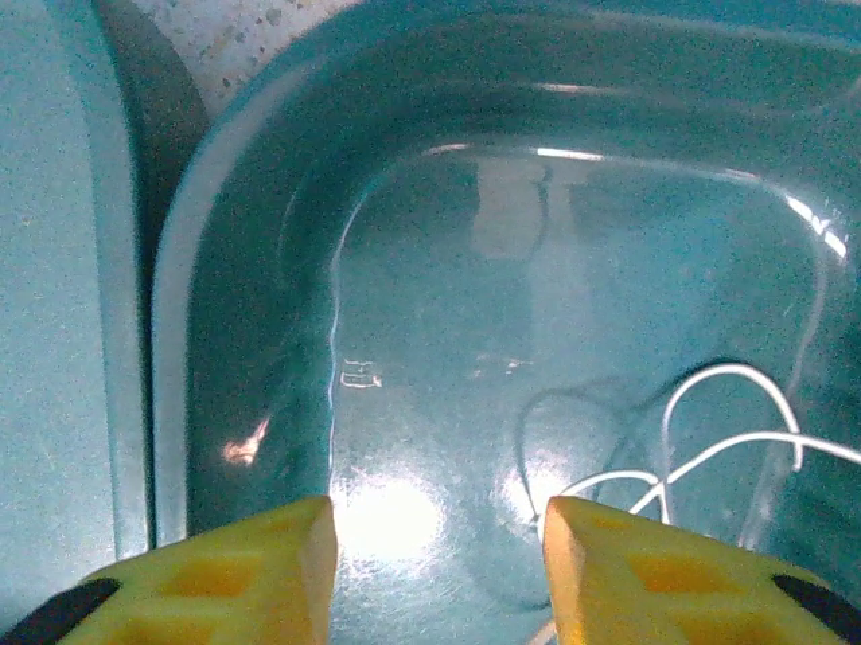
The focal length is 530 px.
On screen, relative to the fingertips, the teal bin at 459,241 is higher.
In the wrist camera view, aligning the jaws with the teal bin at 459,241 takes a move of 0.2 in right and 1.3 in up.
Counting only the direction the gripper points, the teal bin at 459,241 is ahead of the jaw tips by 2.3 in.
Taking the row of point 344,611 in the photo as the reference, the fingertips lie above it.
